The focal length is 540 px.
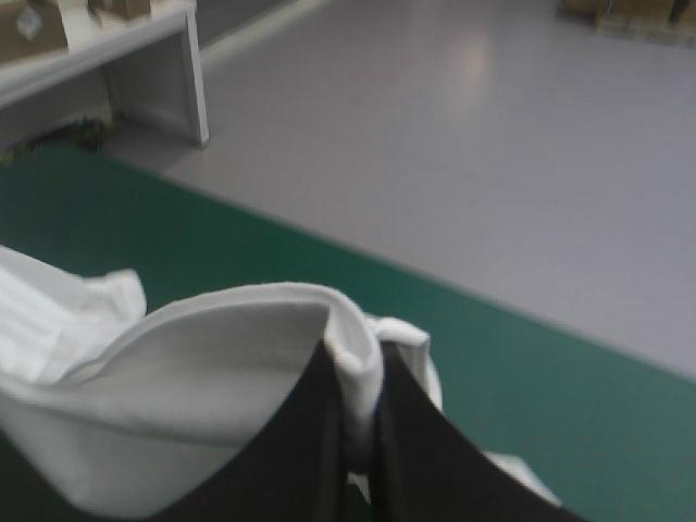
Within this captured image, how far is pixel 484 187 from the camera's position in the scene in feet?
7.373

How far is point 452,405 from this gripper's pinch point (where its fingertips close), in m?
0.478

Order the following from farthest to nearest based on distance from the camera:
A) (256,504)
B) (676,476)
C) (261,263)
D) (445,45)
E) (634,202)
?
(445,45), (634,202), (261,263), (676,476), (256,504)

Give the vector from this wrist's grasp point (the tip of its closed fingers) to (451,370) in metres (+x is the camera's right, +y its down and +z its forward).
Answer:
(0.115, 0.118, 0.476)

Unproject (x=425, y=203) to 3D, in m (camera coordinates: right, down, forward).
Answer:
(0.315, -0.127, 2.143)

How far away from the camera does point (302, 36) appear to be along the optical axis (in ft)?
11.655

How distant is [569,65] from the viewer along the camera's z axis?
128.88 inches

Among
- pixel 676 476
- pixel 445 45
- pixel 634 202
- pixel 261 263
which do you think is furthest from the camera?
pixel 445 45

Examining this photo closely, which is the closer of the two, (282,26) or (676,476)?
(676,476)

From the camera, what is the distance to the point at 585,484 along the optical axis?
50.7 cm

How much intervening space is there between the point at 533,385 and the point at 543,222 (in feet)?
5.245

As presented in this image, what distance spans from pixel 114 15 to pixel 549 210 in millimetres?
1789

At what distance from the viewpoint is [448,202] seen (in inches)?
84.85

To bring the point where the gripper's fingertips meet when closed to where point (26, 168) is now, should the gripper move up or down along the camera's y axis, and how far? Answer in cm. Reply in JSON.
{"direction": "up", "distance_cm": 14.0}

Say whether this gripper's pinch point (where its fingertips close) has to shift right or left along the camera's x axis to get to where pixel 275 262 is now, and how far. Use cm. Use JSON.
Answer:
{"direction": "left", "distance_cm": 9.7}

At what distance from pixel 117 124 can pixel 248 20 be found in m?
1.540

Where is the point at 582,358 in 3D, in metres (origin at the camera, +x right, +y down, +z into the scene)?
(0.272, 0.142, 0.625)

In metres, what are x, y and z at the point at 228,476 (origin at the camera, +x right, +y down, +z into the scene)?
(-0.015, 0.031, 0.069)

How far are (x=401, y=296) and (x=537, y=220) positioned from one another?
1.560m

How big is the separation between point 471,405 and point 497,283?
4.227 feet

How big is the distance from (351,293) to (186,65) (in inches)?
75.98

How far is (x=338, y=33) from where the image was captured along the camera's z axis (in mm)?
3607

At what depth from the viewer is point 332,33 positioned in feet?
11.829

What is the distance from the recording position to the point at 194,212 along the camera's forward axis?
0.797m

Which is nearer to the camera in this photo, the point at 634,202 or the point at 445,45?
the point at 634,202

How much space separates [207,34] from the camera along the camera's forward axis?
11.174 ft

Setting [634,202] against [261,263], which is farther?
[634,202]
